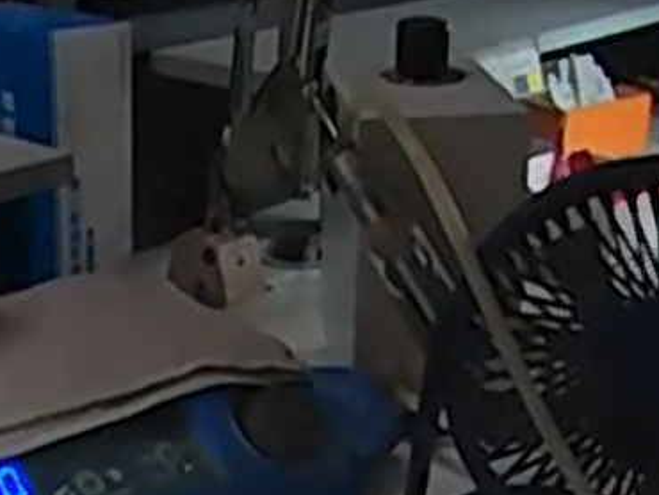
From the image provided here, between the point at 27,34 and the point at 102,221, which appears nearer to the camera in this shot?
the point at 27,34

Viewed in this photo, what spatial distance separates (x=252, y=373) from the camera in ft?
2.024

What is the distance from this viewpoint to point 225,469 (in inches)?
22.99

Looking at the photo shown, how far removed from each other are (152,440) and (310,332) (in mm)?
284

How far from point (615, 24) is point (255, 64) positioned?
743 mm

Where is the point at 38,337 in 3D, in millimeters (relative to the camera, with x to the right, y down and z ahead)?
(-128, 39, 602)

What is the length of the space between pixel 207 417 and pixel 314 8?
0.297m

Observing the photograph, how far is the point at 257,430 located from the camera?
60.8cm

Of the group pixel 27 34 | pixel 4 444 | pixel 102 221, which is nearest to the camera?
pixel 4 444

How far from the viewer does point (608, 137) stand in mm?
1326

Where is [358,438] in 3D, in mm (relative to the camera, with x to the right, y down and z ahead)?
(14, 90, 640)

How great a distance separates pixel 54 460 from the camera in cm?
53.5

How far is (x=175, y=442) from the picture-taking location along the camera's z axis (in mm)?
573

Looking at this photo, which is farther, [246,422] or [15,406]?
[246,422]

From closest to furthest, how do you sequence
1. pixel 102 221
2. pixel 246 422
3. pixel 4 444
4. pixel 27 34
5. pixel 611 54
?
1. pixel 4 444
2. pixel 246 422
3. pixel 27 34
4. pixel 102 221
5. pixel 611 54

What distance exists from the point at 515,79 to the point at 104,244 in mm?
383

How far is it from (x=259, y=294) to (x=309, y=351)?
58 mm

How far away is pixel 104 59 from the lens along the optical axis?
75.2 centimetres

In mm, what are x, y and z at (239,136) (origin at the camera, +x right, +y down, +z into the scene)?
(-55, -67, 840)

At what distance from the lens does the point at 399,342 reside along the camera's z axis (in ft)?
2.260

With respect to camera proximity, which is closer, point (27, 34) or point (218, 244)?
point (27, 34)

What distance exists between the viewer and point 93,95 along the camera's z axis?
75.5 centimetres

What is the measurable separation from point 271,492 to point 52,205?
0.799 ft
